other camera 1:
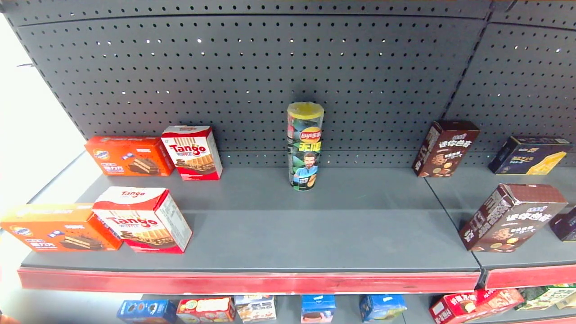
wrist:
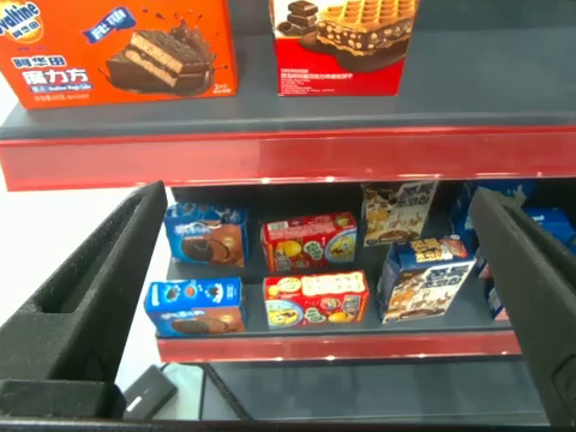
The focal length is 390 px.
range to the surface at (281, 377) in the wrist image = 96 centimeters
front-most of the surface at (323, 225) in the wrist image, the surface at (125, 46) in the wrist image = the surface at (125, 46) in the wrist image
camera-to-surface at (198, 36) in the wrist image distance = 28 centimeters
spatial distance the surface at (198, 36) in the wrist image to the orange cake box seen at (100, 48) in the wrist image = 7 centimeters
